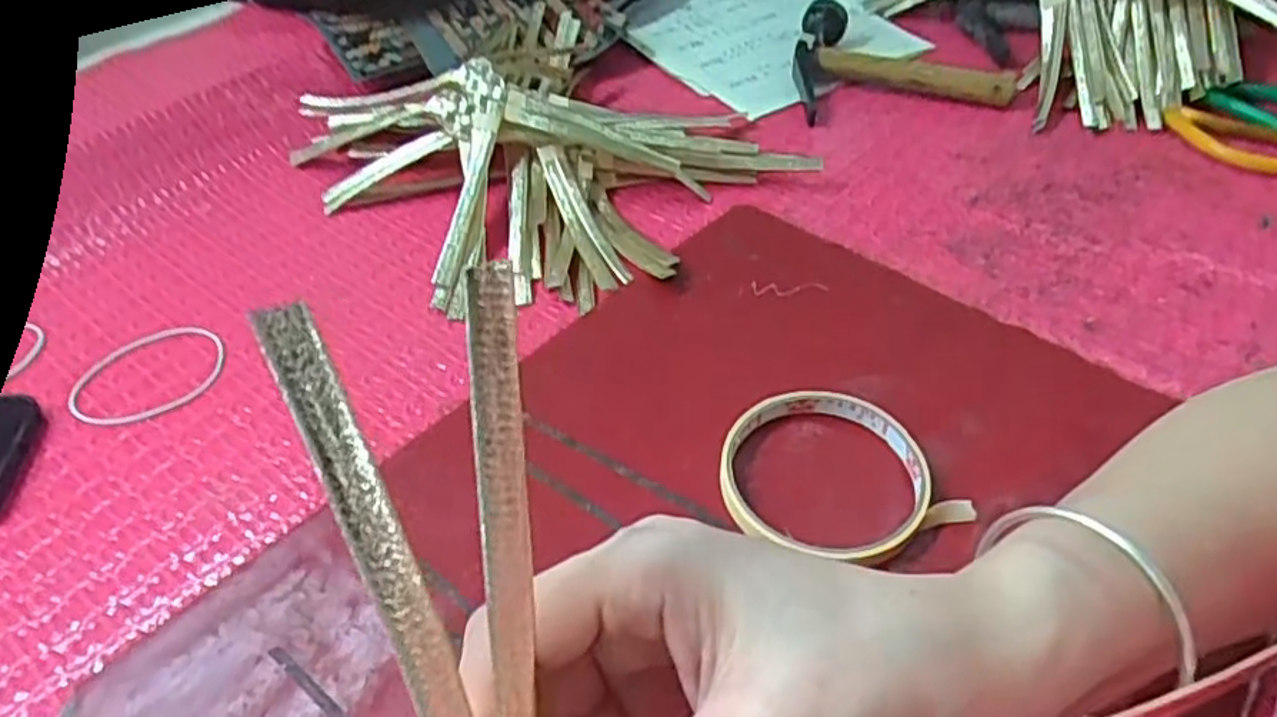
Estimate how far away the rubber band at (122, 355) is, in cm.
43.6
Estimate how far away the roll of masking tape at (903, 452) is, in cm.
35.4
